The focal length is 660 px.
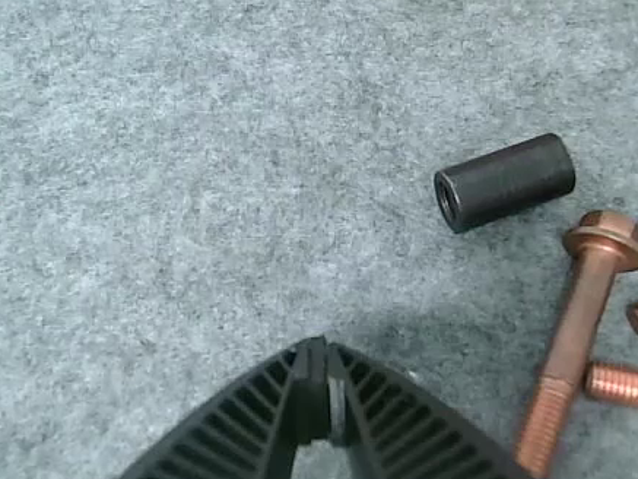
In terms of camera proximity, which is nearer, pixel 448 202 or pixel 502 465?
pixel 502 465

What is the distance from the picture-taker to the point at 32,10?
236mm

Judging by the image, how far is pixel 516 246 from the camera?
178 millimetres

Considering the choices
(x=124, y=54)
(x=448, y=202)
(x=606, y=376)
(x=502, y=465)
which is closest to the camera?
(x=502, y=465)

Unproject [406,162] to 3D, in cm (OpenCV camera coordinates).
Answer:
(2.6, -2.3, 19.3)

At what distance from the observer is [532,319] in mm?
169

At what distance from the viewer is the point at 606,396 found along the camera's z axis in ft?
0.501

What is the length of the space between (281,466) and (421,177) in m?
0.109

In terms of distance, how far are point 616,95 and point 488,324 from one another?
8.4cm

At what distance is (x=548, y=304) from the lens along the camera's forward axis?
0.556ft

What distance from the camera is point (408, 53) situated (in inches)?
8.30

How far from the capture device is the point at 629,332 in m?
0.164

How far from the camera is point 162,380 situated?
0.569 feet

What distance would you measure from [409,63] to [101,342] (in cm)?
12.3

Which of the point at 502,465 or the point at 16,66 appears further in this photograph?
the point at 16,66

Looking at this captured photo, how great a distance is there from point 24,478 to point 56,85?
0.121 metres

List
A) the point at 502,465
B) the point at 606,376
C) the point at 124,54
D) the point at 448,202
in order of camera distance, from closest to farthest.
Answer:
the point at 502,465, the point at 606,376, the point at 448,202, the point at 124,54

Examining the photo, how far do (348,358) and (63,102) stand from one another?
0.141 metres

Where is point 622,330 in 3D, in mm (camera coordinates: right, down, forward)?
(78, 23, 165)

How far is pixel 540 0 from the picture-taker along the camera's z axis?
0.214 metres

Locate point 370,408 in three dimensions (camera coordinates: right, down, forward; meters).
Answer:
(0.008, 0.028, 0.109)

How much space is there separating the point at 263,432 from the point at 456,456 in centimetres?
3.0
